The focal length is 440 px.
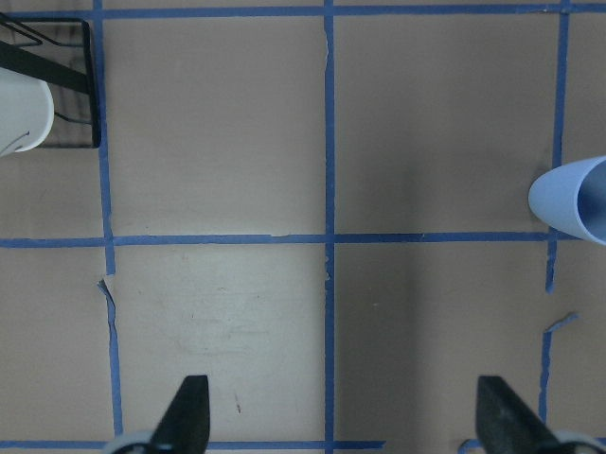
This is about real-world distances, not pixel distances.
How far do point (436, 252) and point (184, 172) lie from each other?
28.5 centimetres

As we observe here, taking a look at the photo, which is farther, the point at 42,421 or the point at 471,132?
the point at 42,421

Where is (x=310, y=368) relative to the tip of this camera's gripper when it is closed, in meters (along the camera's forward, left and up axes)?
(0.331, 0.009, -0.101)

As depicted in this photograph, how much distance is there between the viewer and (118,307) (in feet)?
1.59

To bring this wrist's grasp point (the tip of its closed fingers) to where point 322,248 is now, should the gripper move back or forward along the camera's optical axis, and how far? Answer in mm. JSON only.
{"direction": "forward", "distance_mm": 316}

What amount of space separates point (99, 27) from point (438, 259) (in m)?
0.43

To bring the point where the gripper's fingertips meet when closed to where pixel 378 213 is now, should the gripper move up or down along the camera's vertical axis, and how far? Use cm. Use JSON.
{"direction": "up", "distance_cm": 7.2}

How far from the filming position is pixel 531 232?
0.47 m

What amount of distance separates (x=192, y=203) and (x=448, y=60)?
30.8 centimetres

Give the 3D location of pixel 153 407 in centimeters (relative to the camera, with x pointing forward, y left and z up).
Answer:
(49.9, 17.5, -20.7)

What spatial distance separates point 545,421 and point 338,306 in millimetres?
271

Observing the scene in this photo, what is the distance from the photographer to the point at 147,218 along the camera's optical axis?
1.555 feet

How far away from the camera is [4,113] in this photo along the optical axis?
1.155ft

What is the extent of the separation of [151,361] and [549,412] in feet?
1.49

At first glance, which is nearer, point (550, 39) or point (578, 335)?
point (550, 39)

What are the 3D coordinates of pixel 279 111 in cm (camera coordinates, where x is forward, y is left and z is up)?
(46.0, 2.9, 12.1)

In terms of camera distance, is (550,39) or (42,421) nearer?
(550,39)

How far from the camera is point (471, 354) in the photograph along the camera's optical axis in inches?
19.20

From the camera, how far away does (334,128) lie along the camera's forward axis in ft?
1.51

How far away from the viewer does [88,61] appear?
450mm

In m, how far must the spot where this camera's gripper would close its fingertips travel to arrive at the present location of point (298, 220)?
0.32

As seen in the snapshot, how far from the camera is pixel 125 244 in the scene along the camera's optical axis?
47.7cm

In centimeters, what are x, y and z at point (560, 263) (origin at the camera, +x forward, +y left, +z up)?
(47.5, -27.5, -4.0)

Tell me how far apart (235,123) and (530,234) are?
0.34m

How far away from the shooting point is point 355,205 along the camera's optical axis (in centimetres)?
47.0
